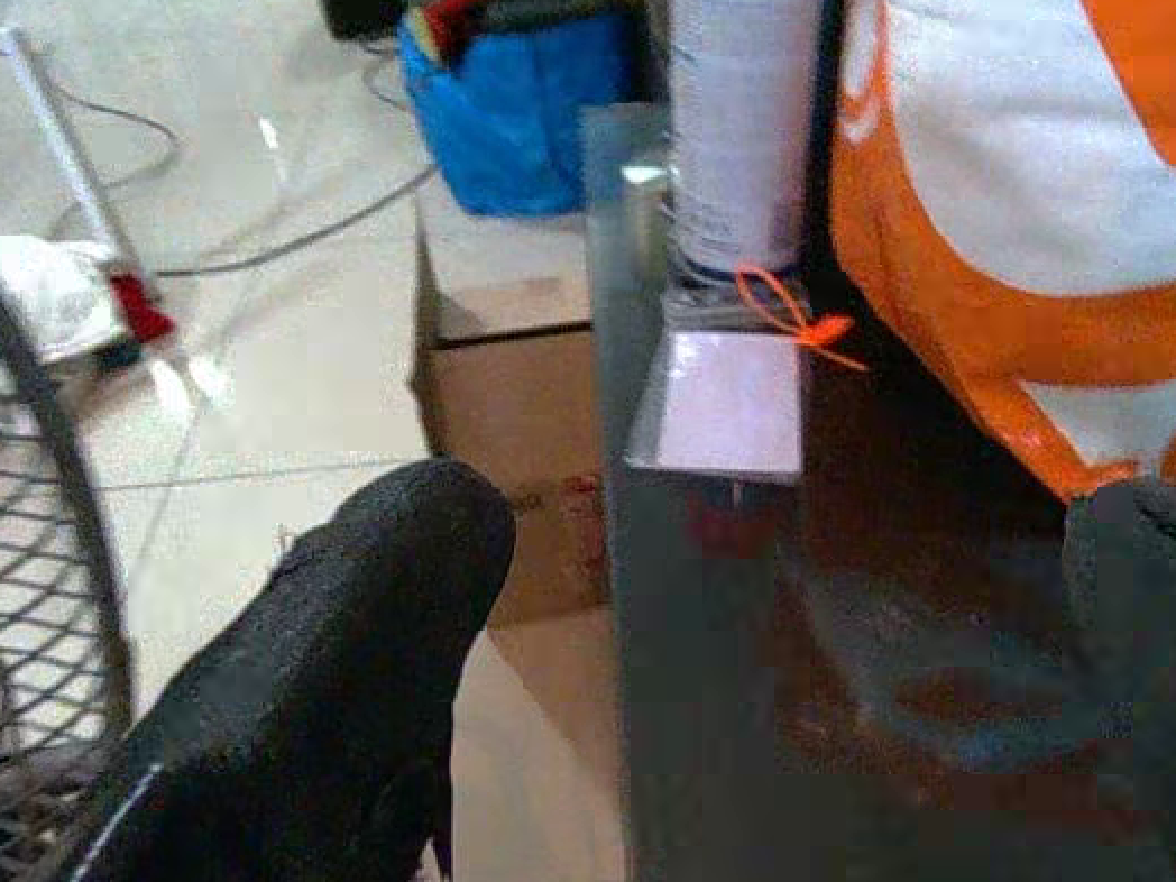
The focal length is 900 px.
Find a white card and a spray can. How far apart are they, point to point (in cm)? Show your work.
White card: at (726, 398), depth ≈ 36.3 cm
Spray can: at (748, 70), depth ≈ 34.5 cm
Gap in the image plane ≈ 12.6 cm
Depth gap = 36.3 − 34.5 = 1.8 cm
Straight-line distance = √(gap in the image plane² + depth gap²) = √(12.6² + 1.8²) = 12.7 cm
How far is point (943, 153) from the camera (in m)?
0.27
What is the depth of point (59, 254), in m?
1.19
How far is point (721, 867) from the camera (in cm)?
24.3
